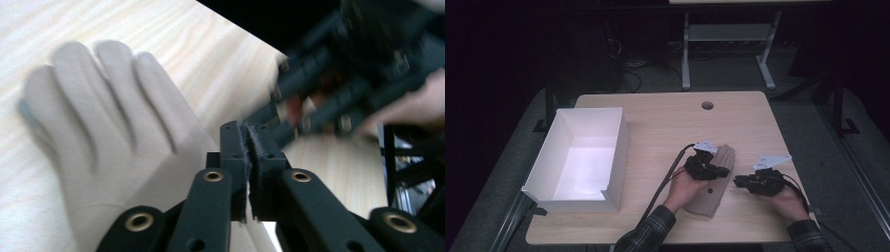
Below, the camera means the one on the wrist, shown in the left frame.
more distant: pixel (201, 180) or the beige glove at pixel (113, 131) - The beige glove at pixel (113, 131)
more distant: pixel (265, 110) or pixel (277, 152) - Pixel (265, 110)
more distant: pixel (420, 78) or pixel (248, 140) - Pixel (420, 78)
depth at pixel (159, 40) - 242 millimetres
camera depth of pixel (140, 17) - 251 millimetres
